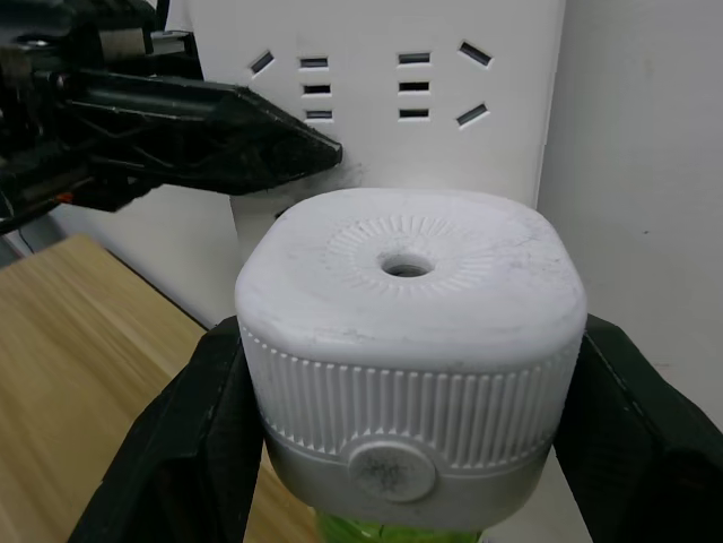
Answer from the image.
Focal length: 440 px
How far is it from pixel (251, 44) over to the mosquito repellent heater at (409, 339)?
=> Around 9.4 cm.
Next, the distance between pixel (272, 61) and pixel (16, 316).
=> Around 52.5 cm.
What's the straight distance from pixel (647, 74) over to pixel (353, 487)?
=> Around 12.3 cm.
